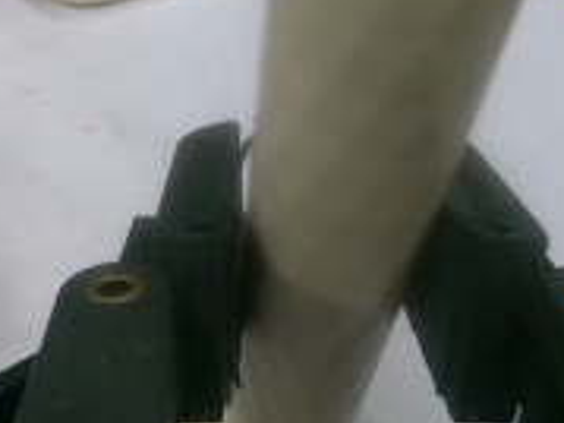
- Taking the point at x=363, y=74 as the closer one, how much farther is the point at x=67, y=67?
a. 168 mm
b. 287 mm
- b
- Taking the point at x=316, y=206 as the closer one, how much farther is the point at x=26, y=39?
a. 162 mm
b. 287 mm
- b
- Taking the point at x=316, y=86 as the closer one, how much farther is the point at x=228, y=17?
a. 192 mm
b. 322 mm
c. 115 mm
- b
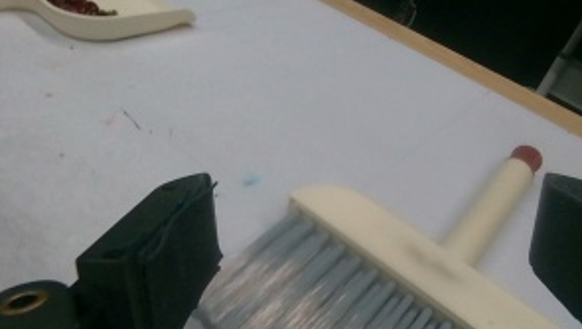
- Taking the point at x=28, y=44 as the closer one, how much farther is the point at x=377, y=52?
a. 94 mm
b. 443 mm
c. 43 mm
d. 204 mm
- a
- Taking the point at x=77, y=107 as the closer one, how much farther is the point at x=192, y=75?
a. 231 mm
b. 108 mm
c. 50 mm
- c
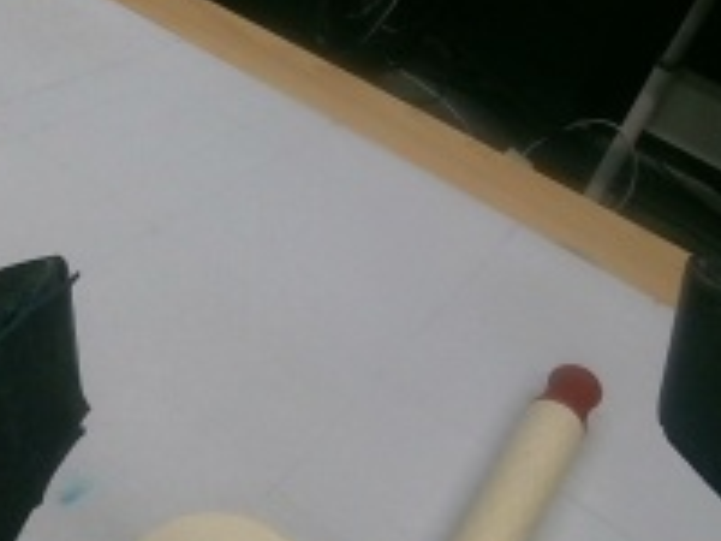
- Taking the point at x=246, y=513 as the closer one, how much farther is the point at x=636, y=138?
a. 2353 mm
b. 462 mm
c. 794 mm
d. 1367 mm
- d
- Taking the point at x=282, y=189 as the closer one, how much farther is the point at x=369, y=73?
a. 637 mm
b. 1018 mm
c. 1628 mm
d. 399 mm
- c
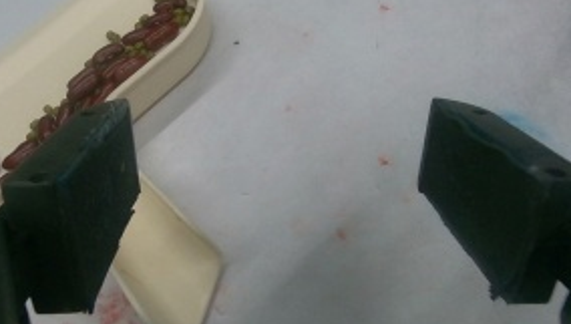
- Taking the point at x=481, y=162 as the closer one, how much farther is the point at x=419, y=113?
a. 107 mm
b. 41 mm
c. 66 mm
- c
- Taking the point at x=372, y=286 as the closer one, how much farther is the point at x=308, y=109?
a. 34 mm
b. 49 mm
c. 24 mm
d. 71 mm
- a
